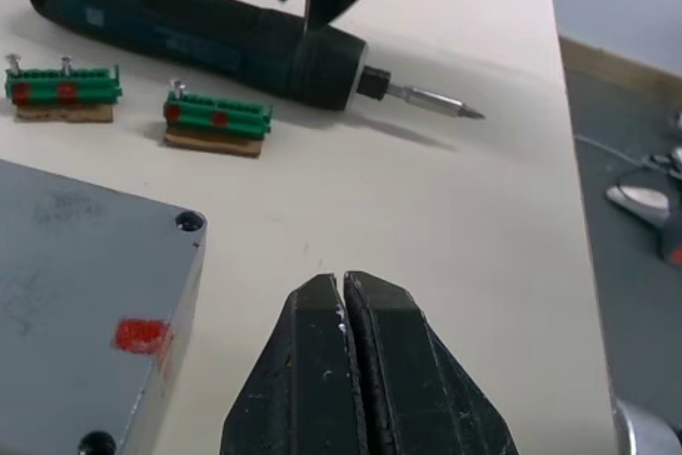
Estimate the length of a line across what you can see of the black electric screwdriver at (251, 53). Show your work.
Actual span ~ 3.6 cm
Endpoints: (243, 81), (265, 9)
Apparent span = sqrt((265 - 243)**2 + (81 - 9)**2) = 75 px
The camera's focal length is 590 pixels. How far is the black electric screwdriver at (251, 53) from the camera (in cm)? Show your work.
Distance = focal length * actual span / apparent span = 590 * 3.6 / 75 = 28.3 cm
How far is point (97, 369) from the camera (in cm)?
13.0
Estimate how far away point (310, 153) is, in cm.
28.2
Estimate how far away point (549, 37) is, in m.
0.41
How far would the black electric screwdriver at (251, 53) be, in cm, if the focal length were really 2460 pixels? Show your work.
Distance = focal length * actual span / apparent span = 2460 * 3.6 / 75 = 118.1 cm
